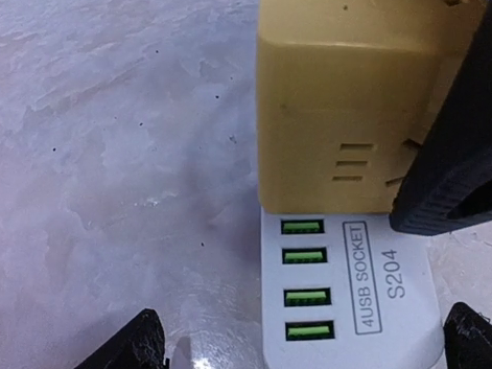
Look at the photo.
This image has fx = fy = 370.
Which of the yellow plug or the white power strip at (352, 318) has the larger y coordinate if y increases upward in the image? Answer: The yellow plug.
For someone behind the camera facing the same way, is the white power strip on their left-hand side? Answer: No.
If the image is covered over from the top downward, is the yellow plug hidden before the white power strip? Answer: Yes.
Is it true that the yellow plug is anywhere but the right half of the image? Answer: No.
